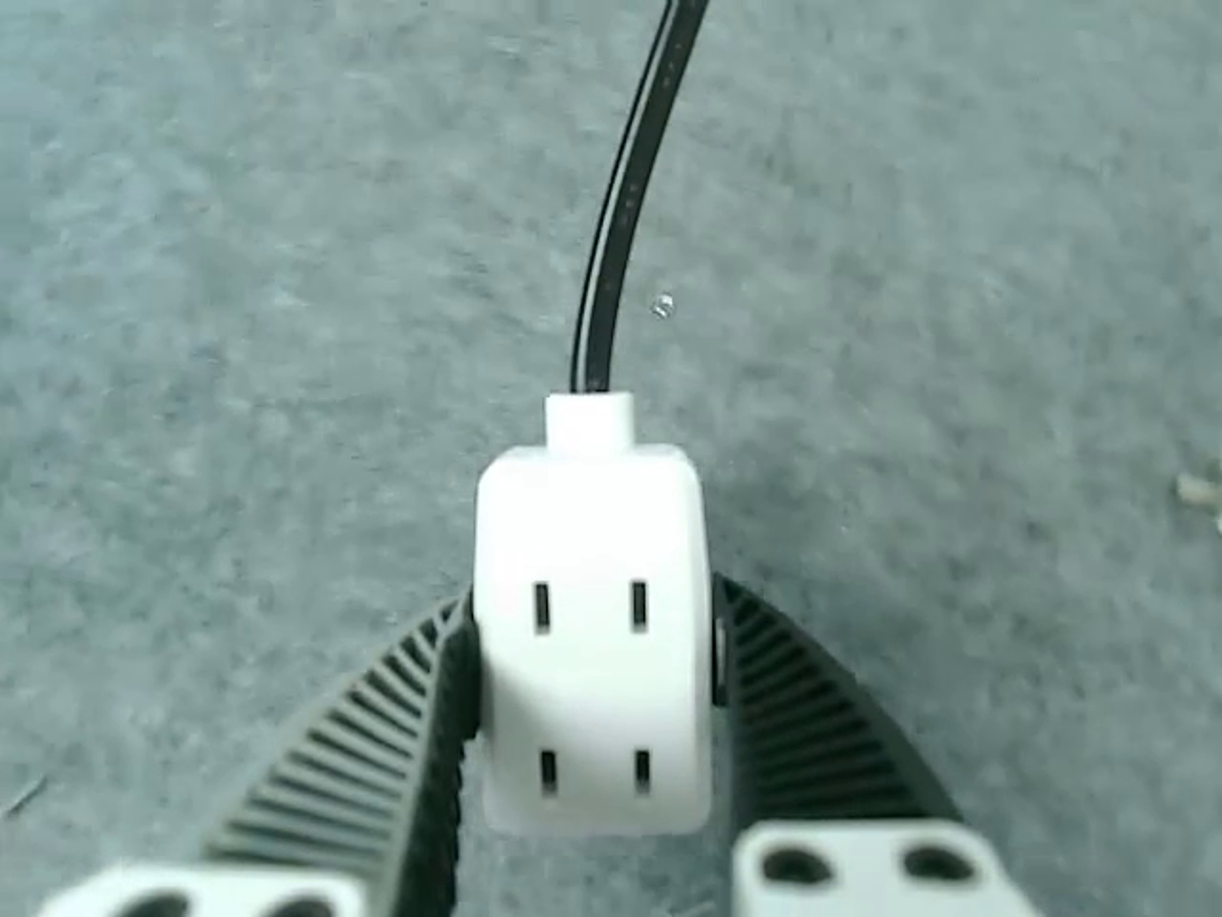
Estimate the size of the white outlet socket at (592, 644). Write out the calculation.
Physical size: about 5.6 cm
Opposite edges: (592, 394), (592, 831)
Size in the image = 831 - 394 = 437 px
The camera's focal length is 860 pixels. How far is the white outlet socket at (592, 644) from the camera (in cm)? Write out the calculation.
Distance = focal length * physical size / size in the image = 860 * 5.6 / 437 = 11.0 cm
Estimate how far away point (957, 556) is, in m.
0.20
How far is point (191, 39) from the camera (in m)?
0.24
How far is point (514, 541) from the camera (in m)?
0.11
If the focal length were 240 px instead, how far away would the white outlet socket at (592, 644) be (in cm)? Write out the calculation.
Distance = focal length * physical size / size in the image = 240 * 5.6 / 437 = 3.1 cm
